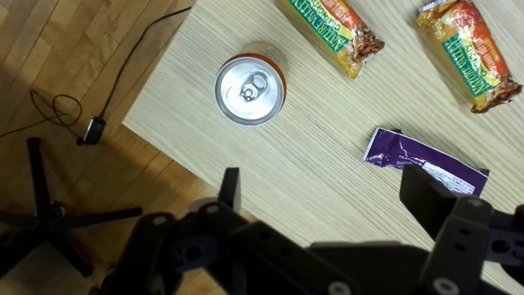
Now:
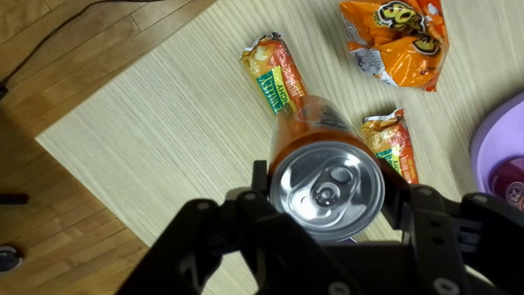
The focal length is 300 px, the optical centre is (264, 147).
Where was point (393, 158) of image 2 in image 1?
[464, 43]
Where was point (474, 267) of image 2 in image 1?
on the gripper
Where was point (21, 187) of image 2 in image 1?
[134, 201]
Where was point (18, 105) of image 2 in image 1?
[115, 133]
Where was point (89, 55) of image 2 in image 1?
hidden
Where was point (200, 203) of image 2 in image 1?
on the gripper
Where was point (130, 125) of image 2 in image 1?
[190, 89]
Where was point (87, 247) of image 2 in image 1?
hidden
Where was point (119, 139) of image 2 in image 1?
[185, 105]
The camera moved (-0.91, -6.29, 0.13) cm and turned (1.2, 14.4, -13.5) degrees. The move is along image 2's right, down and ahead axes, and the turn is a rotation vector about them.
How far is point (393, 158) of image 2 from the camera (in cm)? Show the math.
Same point in image 1: (464, 43)
Lens distortion: small
Corrected for the turn = (464, 43) rotated by (-1.2, -14.4, 13.5) degrees = (384, 97)
Shift in y = 97 - 158 = -61 px
Pixels from centre = 97 - 147 = -50 px
Depth = (focal length * move down - pixels from centre * move ahead) / shift = (300 * (-6.29) - (-50) * 0.13) / (-61) = (-1887 - (-6.5)) / (-61) = -1880.5 / (-61) = 30.8 cm
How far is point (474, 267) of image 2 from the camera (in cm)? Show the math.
Same point in image 1: it moves with the camera, so can't triangulate
Estimated depth ~ 11.7 cm
